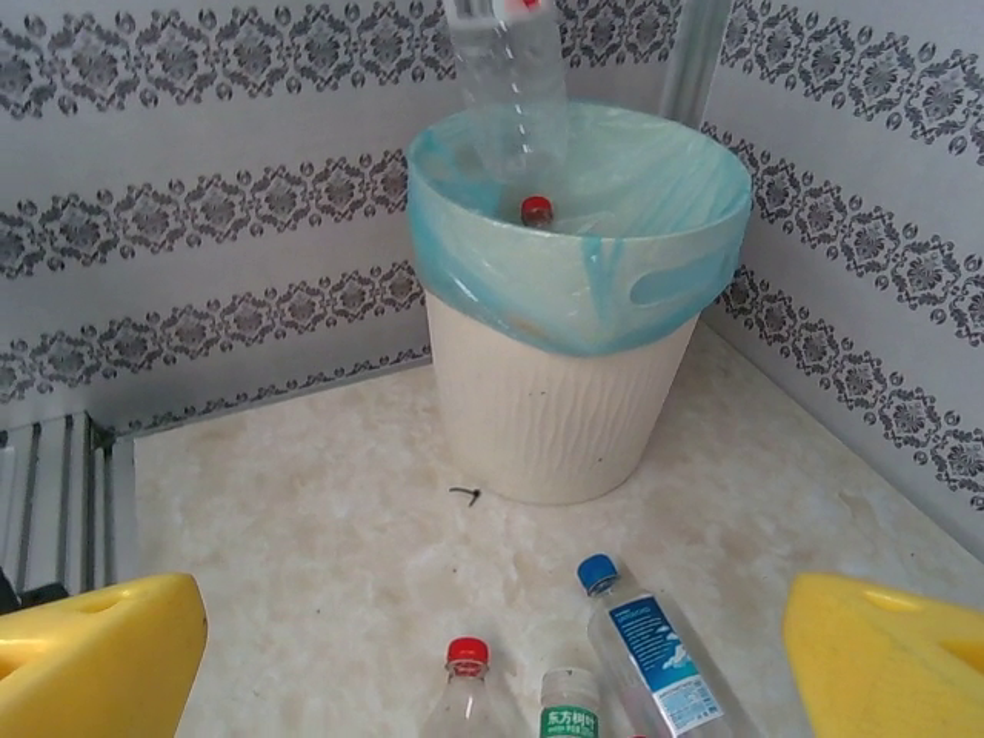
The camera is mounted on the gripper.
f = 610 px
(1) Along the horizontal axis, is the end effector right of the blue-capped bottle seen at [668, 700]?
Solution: no
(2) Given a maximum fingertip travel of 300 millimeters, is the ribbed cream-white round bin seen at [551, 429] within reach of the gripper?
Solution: no
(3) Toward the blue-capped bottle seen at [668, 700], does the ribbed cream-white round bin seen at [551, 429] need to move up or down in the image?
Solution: down
